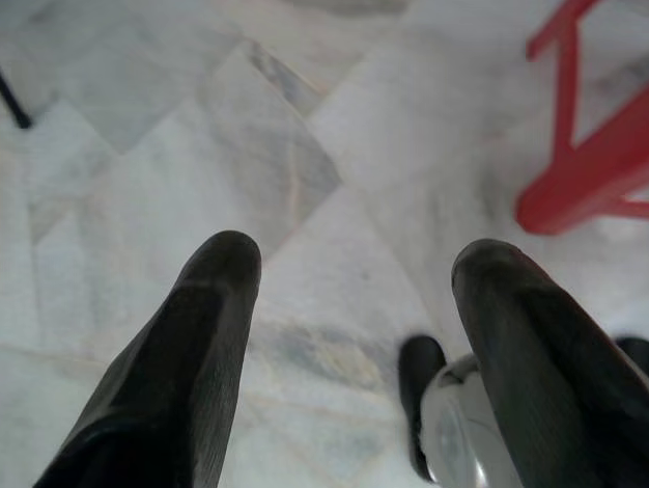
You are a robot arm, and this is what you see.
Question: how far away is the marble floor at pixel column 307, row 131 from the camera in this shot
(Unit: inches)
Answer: The camera is 27.1 in from the marble floor at pixel column 307, row 131.

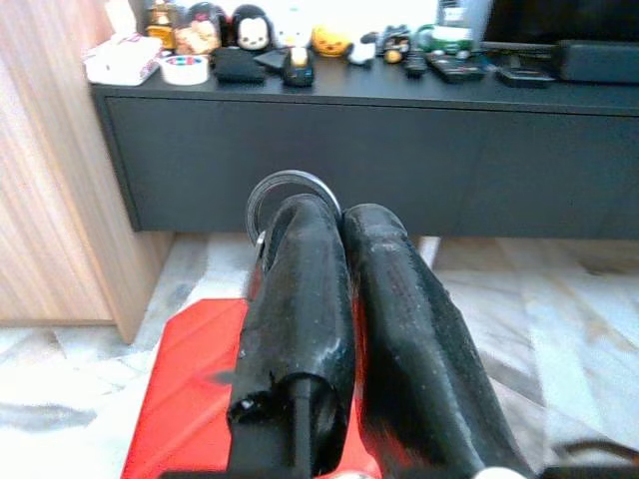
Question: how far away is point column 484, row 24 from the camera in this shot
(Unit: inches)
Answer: The camera is 36.8 in from point column 484, row 24.

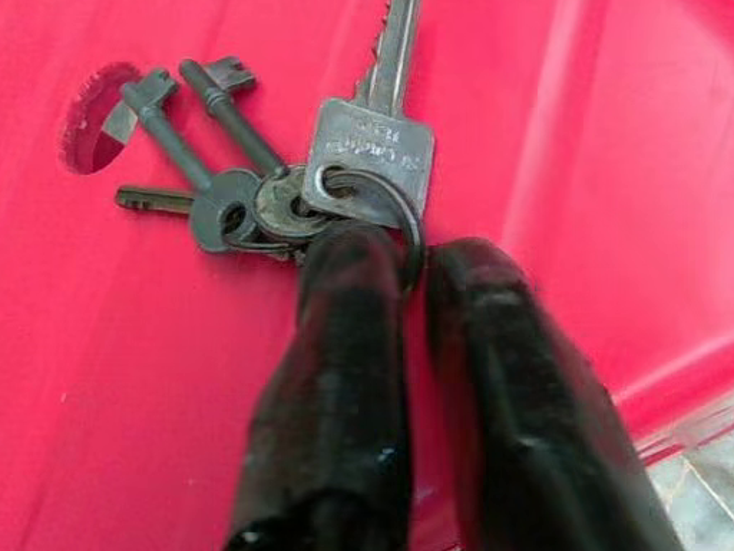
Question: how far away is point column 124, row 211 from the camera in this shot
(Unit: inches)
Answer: The camera is 5.3 in from point column 124, row 211.

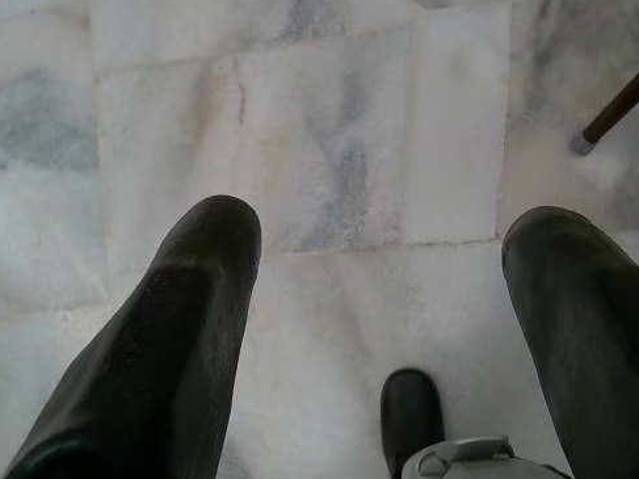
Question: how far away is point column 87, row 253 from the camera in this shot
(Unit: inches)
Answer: The camera is 27.8 in from point column 87, row 253.

